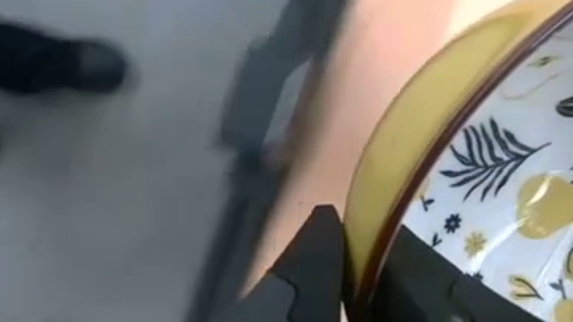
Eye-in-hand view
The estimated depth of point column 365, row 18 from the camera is 277 millimeters.
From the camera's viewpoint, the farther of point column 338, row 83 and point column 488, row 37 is point column 338, row 83.
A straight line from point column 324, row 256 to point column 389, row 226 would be 11 millimeters long.
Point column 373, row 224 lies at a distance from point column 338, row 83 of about 196 millimeters.
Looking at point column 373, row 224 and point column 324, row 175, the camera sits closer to point column 373, row 224.
